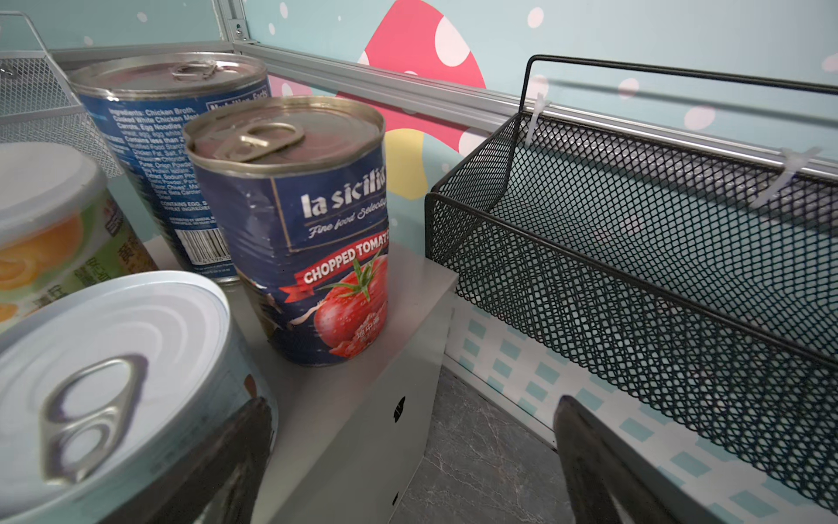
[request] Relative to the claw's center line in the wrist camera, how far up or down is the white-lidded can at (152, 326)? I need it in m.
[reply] up 0.020
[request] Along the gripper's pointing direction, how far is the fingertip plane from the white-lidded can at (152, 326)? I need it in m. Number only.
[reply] 0.018
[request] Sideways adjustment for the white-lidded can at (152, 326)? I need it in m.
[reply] left 0.088
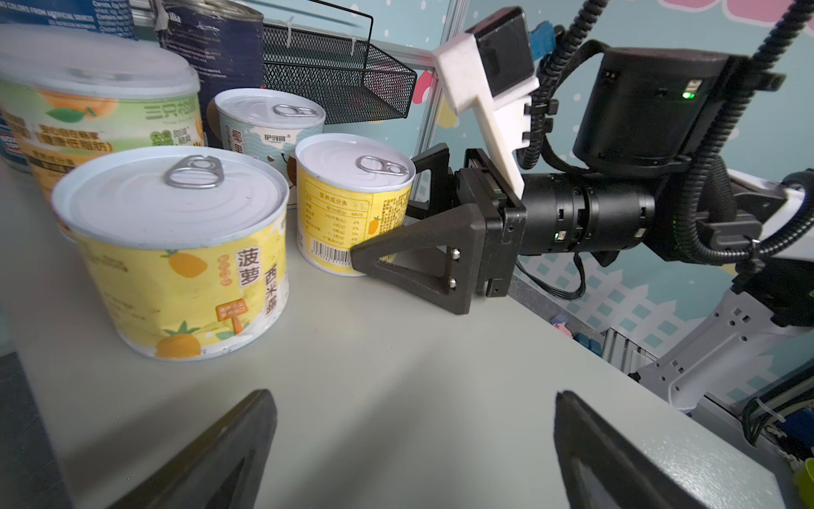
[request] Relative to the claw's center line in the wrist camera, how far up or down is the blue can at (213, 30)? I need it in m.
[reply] up 0.125
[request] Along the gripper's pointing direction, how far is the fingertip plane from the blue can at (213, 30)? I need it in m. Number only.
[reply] 0.190
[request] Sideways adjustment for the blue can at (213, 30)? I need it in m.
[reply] left 0.142
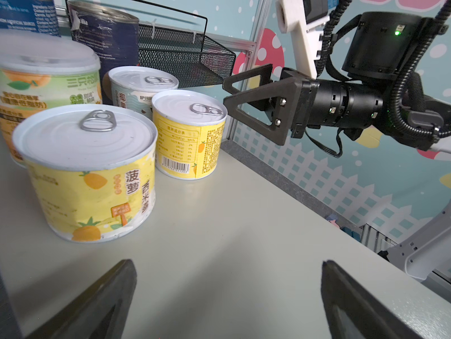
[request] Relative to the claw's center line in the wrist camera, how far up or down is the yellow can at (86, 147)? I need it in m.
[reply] up 0.046
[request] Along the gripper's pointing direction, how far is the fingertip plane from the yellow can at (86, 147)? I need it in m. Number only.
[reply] 0.043
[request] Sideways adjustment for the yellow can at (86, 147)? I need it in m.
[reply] left 0.081
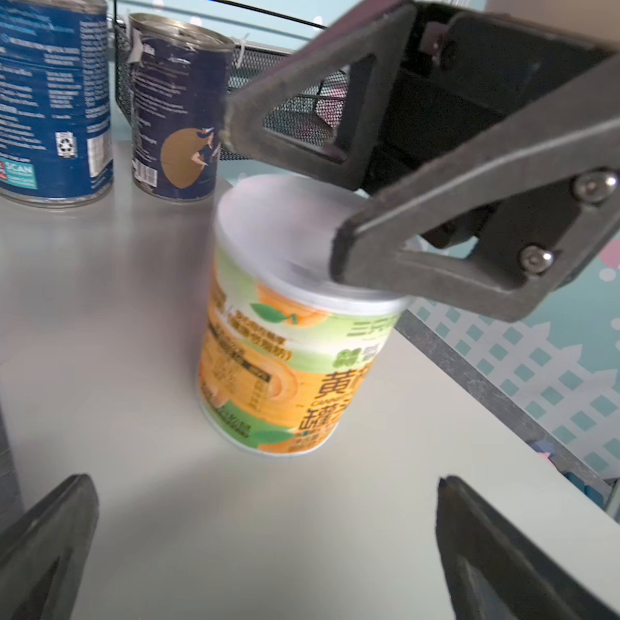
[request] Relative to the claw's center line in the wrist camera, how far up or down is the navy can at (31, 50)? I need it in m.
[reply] up 0.116
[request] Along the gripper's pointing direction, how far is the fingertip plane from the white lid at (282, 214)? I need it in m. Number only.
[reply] 0.056
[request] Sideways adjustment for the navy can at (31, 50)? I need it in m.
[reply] left 0.122
